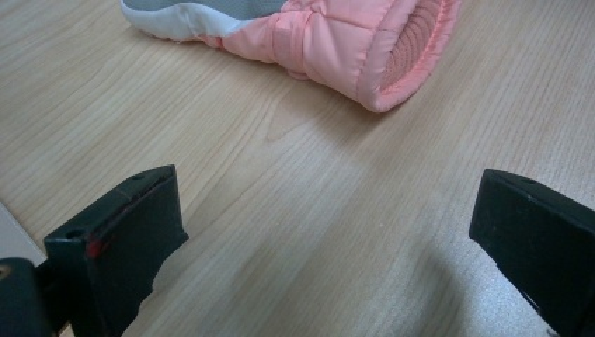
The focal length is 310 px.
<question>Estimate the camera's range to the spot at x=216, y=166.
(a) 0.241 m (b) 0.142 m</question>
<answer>(b)</answer>
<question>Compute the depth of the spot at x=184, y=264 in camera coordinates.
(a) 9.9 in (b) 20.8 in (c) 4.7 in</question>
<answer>(c)</answer>
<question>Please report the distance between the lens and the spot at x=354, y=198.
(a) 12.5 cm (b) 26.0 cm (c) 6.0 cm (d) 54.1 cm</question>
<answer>(a)</answer>
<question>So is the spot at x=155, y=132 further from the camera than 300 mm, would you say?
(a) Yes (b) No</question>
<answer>(b)</answer>
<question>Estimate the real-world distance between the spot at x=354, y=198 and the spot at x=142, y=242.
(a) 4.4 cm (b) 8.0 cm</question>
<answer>(b)</answer>
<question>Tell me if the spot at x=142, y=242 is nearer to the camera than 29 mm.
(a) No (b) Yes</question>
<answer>(a)</answer>
